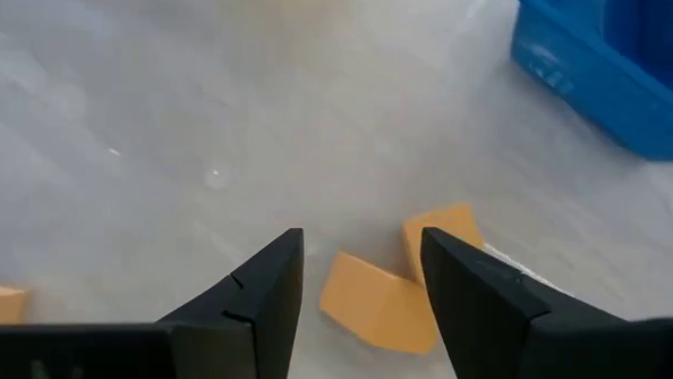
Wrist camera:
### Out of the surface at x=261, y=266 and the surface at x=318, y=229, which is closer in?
The surface at x=261, y=266

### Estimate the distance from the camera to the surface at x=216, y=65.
21.6 centimeters

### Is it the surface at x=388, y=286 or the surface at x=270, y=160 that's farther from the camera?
The surface at x=270, y=160

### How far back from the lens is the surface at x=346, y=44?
20.8 centimeters

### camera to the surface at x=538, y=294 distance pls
6.7 centimeters

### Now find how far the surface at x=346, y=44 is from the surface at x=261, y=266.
16.3 centimeters

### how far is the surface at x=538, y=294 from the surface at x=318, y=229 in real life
13.4 centimeters

